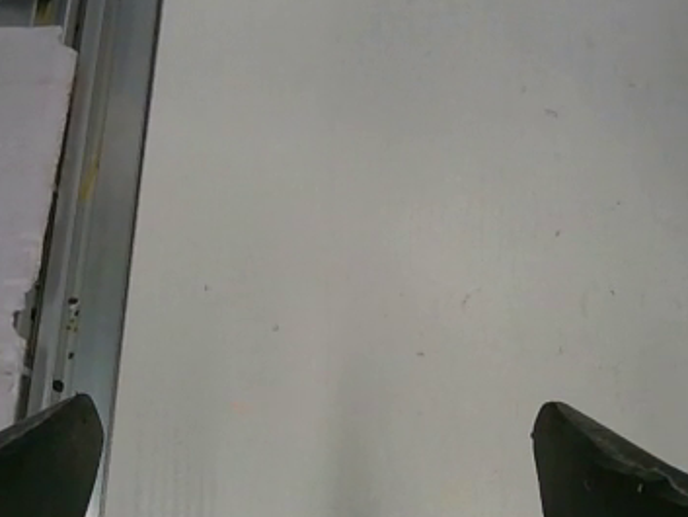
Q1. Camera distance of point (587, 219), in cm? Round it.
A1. around 37 cm

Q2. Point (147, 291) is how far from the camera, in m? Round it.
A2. around 0.35 m

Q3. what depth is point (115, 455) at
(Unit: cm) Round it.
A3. around 32 cm

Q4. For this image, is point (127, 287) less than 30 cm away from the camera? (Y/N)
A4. N

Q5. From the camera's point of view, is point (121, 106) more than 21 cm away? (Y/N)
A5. Y

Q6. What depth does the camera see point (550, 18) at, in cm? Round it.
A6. around 42 cm

